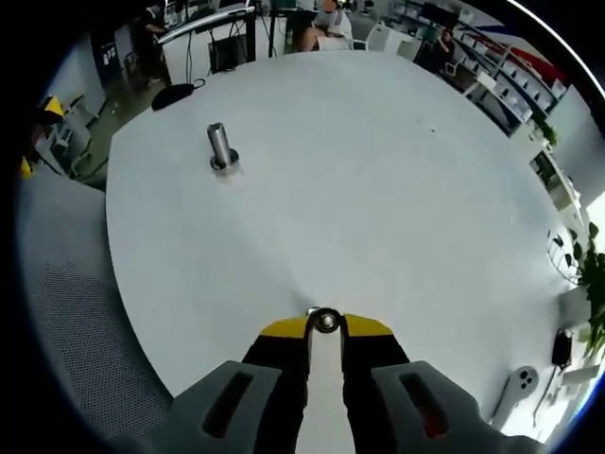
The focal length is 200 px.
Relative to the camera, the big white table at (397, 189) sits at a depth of 24 centimeters.
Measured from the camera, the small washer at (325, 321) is 12 centimeters away.
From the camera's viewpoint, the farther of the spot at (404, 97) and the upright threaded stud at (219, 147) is the spot at (404, 97).
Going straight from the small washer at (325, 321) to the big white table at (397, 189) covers 19 centimeters.
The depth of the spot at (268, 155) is 24 centimeters.
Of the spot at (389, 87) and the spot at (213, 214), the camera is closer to the spot at (213, 214).
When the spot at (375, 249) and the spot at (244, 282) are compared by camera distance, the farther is the spot at (375, 249).
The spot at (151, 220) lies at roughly 18 centimeters from the camera.
